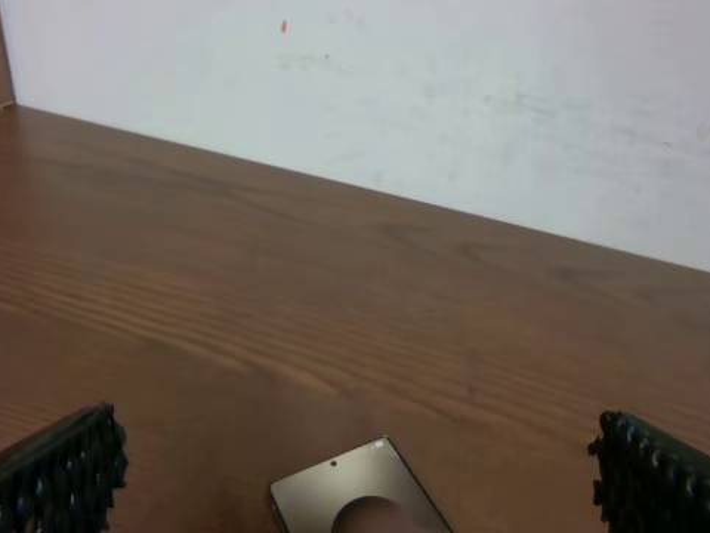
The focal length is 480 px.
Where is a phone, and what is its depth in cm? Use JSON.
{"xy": [357, 493], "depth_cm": 25.4}
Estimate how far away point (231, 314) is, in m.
0.370
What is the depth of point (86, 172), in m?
0.515
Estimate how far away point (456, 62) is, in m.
0.538
